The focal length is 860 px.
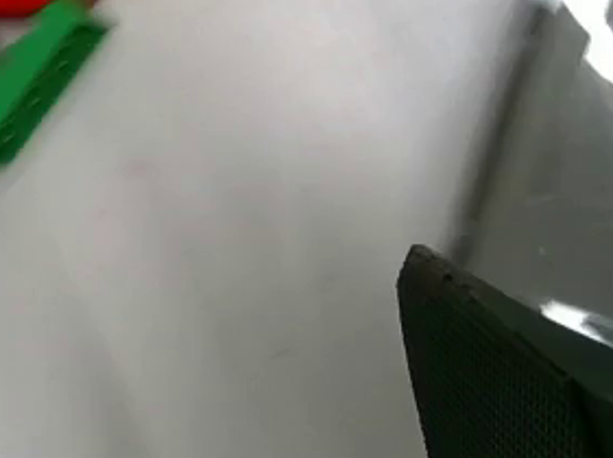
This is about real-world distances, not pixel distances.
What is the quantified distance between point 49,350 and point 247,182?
3.67 inches

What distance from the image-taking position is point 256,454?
28.9cm

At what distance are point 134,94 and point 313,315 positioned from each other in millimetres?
93

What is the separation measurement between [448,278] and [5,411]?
0.719 feet

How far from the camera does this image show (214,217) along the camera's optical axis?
0.923 ft

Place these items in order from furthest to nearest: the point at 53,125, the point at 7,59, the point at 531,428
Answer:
1. the point at 53,125
2. the point at 7,59
3. the point at 531,428

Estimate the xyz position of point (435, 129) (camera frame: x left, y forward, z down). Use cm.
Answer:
(-3.9, 26.9, -3.1)

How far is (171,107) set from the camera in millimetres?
279

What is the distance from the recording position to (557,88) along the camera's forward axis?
263mm

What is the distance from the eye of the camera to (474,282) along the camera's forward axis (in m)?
0.132

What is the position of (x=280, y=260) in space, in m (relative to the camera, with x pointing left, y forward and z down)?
(0.009, 0.280, 0.010)

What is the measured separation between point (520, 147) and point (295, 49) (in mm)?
75

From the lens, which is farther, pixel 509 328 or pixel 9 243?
pixel 9 243

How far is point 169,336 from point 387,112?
0.103 metres

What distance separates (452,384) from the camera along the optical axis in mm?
126

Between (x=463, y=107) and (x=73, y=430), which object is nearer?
(x=463, y=107)

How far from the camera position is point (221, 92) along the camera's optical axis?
276mm

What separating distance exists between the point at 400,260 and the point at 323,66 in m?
0.065

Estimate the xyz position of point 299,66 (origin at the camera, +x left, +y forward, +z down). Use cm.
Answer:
(0.3, 27.2, -5.2)

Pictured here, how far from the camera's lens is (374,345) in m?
0.279

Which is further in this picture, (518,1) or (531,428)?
(518,1)

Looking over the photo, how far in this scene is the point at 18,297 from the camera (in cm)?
29.4

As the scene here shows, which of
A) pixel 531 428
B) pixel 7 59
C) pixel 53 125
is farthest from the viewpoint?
pixel 53 125
